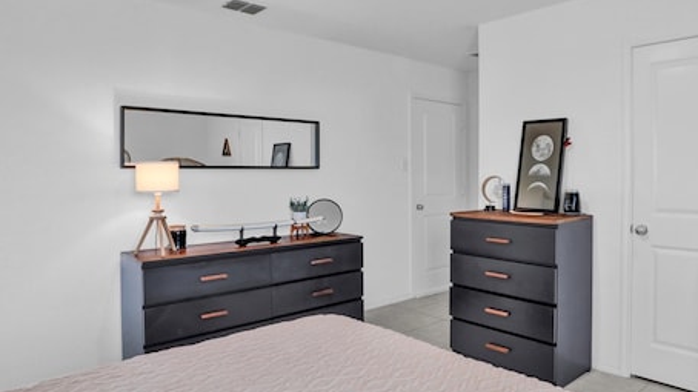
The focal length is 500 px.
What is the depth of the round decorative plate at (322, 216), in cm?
381.2
